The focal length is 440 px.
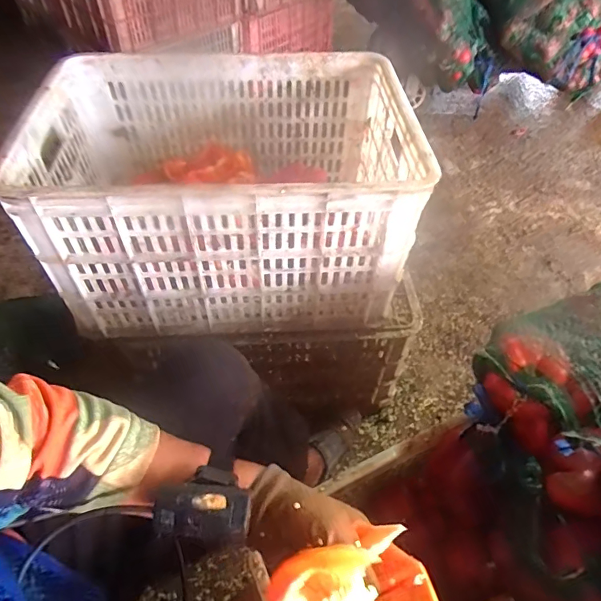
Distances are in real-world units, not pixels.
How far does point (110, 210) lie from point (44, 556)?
13.19 inches

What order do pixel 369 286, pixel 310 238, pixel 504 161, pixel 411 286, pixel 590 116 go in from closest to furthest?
pixel 310 238
pixel 369 286
pixel 411 286
pixel 504 161
pixel 590 116

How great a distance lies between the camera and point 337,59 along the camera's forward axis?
72.3 centimetres

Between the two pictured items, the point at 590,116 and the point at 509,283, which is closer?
the point at 509,283

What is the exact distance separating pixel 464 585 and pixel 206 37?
1.60m

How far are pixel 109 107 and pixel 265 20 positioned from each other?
1252 mm

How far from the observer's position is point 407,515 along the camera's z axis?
2.029 ft

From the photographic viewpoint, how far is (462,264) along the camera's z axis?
118.8cm

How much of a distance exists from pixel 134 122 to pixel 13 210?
12.01 inches

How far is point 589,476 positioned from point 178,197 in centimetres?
51.2

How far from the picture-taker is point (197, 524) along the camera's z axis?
1.055 feet

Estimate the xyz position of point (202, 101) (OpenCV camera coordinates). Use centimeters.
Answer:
(-16.1, -32.7, 71.4)

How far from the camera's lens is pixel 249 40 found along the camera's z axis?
1634 mm

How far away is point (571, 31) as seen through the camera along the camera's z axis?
4.136 ft

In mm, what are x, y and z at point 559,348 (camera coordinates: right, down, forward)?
(278, 51, 481)

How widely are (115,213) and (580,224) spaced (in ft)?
4.36

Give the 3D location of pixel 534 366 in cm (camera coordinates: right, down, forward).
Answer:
(25.4, 7.1, 48.7)

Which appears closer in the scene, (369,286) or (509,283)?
(369,286)

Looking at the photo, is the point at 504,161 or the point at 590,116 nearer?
the point at 504,161

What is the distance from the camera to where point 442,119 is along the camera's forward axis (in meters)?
1.65

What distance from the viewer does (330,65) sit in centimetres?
72.6

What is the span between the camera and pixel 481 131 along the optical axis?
160.0 centimetres

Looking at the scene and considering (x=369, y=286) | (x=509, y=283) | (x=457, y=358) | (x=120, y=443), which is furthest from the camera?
(x=509, y=283)
